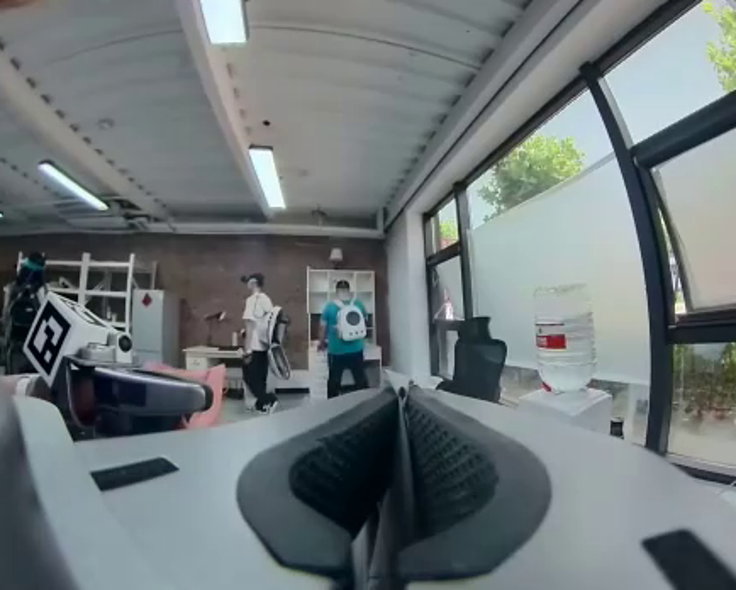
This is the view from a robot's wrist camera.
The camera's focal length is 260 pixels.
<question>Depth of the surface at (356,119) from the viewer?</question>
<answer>207.6 cm</answer>
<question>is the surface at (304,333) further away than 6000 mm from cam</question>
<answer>No</answer>
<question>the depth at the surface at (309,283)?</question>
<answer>427.7 cm</answer>
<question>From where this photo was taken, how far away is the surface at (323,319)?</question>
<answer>352.3 cm</answer>
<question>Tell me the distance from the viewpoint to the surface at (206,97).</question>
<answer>168.3 cm</answer>
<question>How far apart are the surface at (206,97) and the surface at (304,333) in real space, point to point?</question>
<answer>352.1 cm</answer>
